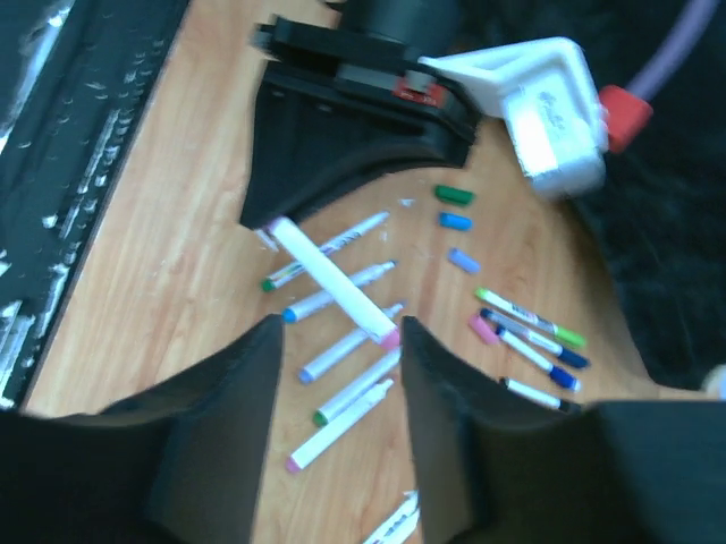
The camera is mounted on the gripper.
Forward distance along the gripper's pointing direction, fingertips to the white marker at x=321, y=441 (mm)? 35 millimetres
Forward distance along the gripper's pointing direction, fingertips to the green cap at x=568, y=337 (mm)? 158 millimetres
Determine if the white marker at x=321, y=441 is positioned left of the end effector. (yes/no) yes
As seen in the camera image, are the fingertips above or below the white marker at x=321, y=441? above
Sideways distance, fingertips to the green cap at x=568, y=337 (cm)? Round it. right 22 centimetres
